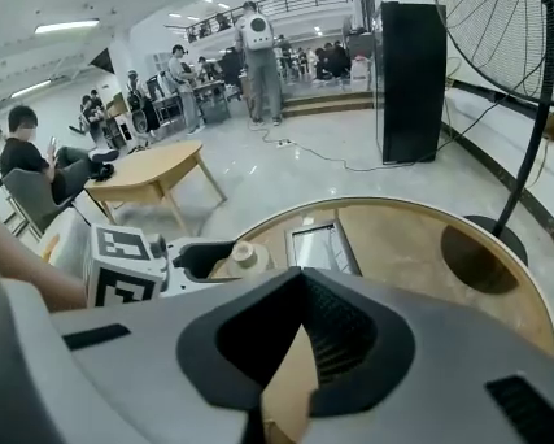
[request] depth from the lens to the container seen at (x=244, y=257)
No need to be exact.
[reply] 0.3 metres
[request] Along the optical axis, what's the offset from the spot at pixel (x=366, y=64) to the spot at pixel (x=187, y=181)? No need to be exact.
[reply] -0.5 metres
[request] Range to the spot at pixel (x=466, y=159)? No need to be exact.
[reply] 1.1 metres
